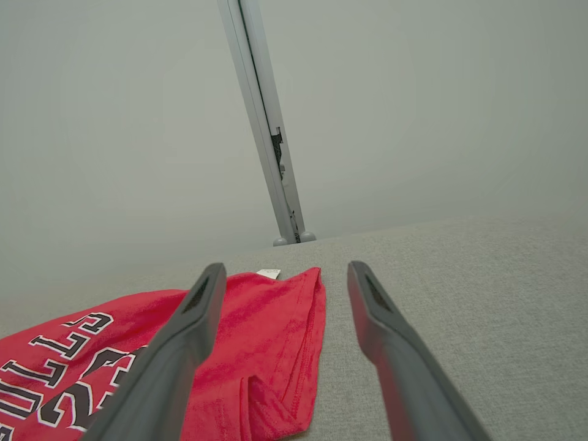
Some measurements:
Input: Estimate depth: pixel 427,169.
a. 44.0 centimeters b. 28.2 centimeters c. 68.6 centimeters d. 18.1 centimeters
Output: c. 68.6 centimeters
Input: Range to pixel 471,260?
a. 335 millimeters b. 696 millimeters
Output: a. 335 millimeters
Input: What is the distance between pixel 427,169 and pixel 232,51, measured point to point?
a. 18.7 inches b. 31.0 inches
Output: a. 18.7 inches
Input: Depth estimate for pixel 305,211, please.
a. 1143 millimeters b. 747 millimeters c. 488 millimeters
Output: b. 747 millimeters
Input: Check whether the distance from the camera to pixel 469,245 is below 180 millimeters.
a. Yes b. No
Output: b. No
